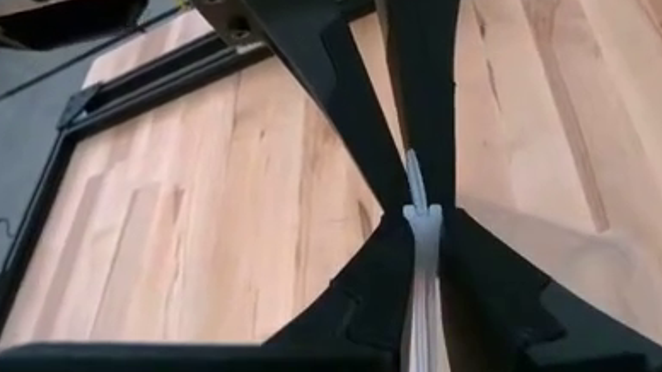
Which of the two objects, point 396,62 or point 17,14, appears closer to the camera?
point 396,62

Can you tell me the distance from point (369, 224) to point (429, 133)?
12.66 inches

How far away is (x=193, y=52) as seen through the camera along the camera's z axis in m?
0.704

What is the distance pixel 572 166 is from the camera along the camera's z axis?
0.366m

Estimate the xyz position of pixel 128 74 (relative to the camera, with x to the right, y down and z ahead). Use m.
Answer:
(-0.270, -0.151, 0.753)

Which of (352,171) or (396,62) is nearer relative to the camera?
(396,62)

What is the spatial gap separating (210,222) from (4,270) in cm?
27.5

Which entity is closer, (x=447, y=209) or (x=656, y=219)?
(x=447, y=209)

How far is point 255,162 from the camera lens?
1.784 feet

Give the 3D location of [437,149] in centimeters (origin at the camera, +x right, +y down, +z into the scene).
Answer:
(2.2, -0.8, 11.3)

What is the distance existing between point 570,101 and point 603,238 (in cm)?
11.3

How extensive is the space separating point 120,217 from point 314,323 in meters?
0.591

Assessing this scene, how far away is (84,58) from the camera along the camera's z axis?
10.570 feet

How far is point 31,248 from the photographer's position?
2.181ft

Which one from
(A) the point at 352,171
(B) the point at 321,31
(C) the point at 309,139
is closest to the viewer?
(B) the point at 321,31

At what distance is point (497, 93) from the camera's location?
43.4cm

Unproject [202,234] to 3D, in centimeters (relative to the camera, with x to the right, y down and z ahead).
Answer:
(-11.8, 4.4, 52.7)

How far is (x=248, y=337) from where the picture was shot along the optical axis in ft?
1.429

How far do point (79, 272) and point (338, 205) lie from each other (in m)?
0.307

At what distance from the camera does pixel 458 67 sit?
47.1 cm

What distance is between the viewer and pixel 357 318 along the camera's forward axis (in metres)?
0.065

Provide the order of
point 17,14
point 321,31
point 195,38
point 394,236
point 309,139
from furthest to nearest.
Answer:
point 195,38
point 309,139
point 17,14
point 321,31
point 394,236

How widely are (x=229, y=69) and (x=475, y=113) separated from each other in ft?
1.086
